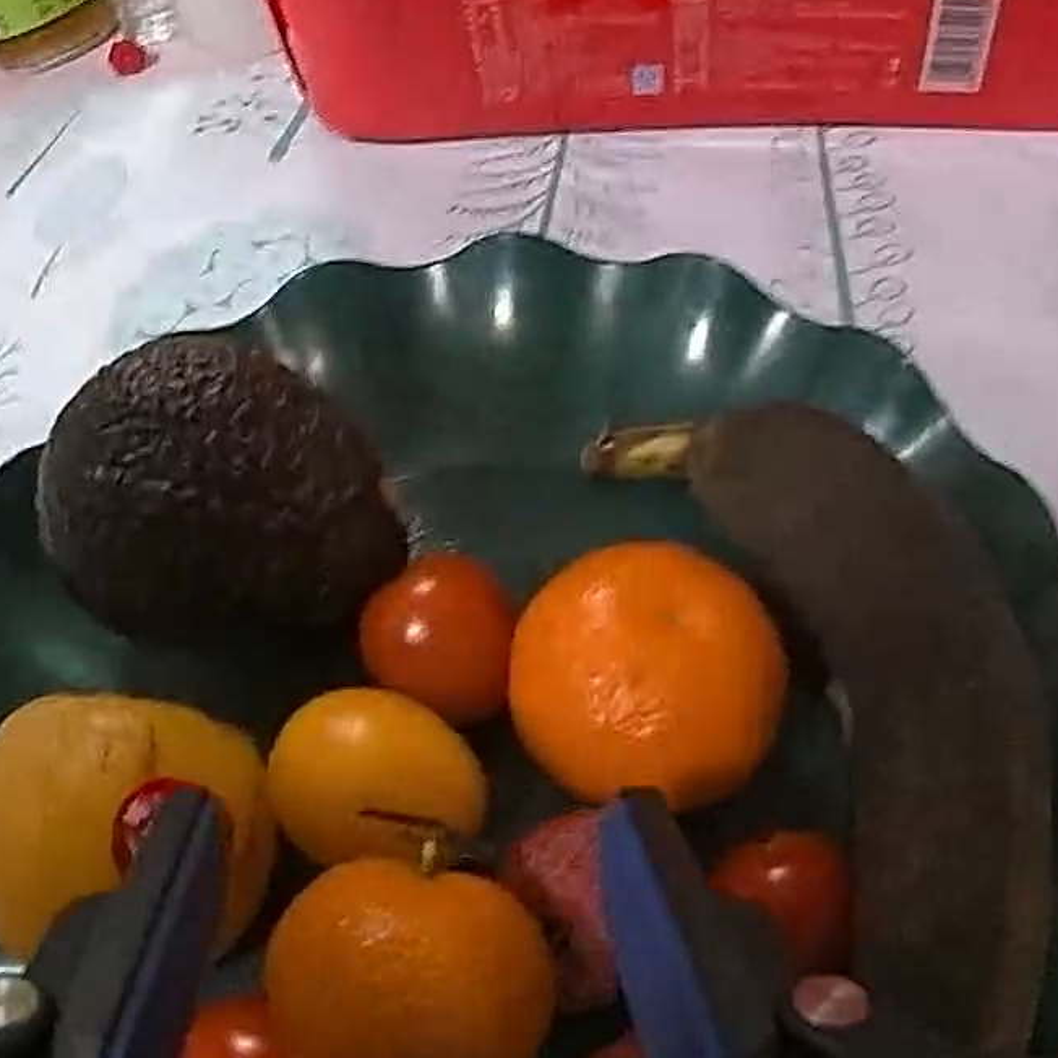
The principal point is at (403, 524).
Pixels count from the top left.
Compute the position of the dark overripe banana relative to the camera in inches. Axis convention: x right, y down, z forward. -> [3.0, 0.9, 5.4]
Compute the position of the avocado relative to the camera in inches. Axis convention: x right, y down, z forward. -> [-1.3, -0.3, 6.5]
